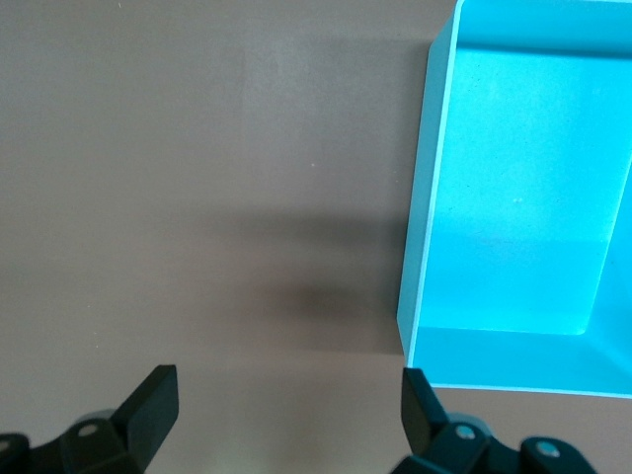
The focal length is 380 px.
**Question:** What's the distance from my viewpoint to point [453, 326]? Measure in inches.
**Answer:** approx. 17.1in

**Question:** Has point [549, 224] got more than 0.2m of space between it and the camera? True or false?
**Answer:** true

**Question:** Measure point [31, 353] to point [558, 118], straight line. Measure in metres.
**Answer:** approx. 0.640m

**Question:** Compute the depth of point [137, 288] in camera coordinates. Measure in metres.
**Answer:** approx. 0.429m

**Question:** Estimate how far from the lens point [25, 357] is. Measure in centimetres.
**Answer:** approx. 45.2cm

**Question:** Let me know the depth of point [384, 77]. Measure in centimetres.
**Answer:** approx. 37.2cm

